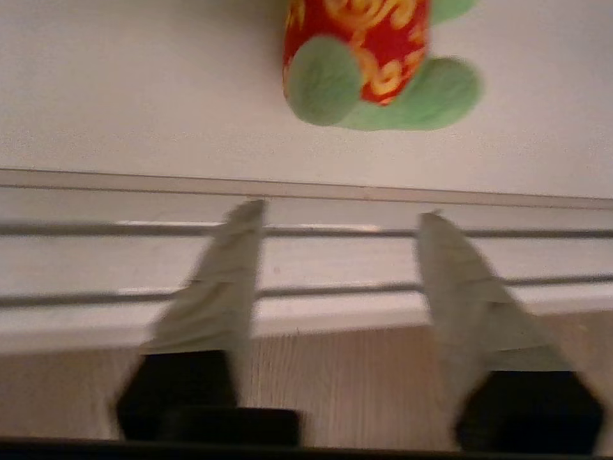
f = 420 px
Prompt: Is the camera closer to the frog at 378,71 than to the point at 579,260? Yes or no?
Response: Yes

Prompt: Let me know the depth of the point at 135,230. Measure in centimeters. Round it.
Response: 23 centimeters

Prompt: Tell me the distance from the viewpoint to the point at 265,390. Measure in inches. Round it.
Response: 14 inches

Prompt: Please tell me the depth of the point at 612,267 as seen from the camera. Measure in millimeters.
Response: 373 millimeters

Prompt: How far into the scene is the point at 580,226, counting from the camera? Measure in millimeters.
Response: 351 millimeters

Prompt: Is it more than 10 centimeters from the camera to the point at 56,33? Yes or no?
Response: Yes

